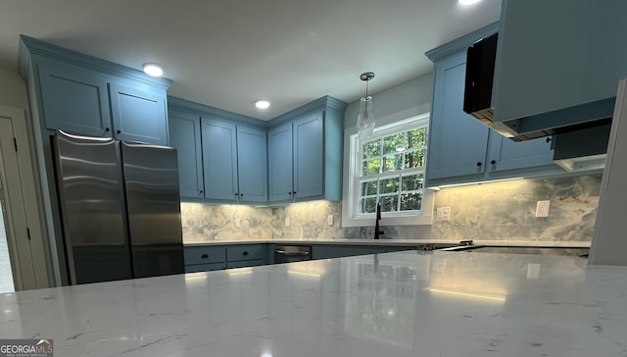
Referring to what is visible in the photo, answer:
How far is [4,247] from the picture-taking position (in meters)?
2.23

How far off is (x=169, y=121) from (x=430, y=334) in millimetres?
3267

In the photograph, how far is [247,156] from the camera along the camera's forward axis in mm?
3535

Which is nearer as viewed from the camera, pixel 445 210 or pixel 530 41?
pixel 530 41

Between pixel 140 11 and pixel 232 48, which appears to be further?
pixel 232 48

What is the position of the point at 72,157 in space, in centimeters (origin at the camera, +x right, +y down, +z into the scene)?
(-180, -16, 194)

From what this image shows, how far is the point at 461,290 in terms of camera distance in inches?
18.7

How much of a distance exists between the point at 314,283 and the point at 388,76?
2398 mm

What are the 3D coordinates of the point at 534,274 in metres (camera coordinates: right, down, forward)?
(0.54, 0.23, 0.64)

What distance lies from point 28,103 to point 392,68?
10.9 ft

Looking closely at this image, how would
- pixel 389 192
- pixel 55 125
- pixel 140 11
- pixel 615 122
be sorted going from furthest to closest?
pixel 389 192 → pixel 55 125 → pixel 140 11 → pixel 615 122

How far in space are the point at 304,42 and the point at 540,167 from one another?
185 cm

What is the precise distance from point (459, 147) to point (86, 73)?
3.08 meters

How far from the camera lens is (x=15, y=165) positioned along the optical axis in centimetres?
230

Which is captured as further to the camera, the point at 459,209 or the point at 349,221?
the point at 349,221

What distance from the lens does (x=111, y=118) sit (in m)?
2.27

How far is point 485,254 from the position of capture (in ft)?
3.59

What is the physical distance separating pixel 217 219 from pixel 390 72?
2.75m

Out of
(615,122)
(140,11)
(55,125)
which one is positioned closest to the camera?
(615,122)

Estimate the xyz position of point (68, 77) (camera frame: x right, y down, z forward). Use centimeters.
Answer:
(-194, -80, 207)

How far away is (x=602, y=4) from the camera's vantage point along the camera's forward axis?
74cm

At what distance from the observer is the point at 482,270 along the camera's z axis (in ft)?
2.28

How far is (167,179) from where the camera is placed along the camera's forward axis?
7.82 feet
